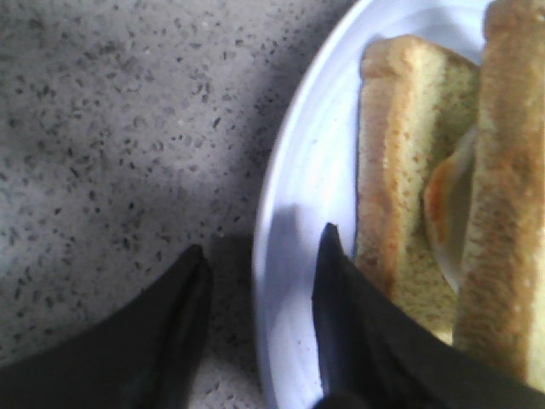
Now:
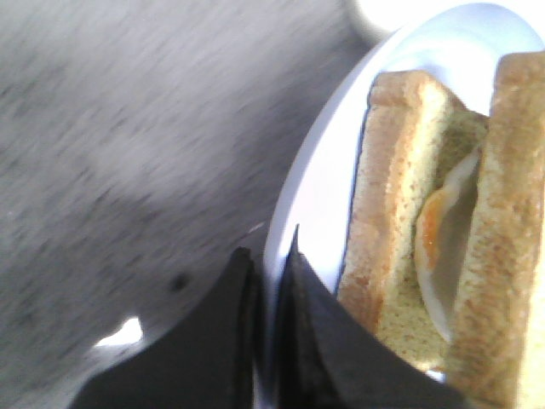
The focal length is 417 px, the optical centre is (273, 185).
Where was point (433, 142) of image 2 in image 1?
moved
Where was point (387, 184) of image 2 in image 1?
moved
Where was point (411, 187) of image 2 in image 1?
moved
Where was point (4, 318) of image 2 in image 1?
[105, 239]
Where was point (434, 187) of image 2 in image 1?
moved
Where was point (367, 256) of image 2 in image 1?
moved
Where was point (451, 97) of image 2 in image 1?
moved
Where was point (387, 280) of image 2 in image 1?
moved
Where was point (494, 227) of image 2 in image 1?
moved
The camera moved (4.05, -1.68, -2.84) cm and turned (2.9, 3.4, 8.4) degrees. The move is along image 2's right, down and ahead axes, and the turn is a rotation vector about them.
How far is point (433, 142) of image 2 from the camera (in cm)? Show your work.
In image 1: it moved, so can't triangulate
Depth ≈ 15.0 cm
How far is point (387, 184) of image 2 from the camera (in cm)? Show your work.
In image 1: it moved, so can't triangulate
Depth ≈ 14.5 cm
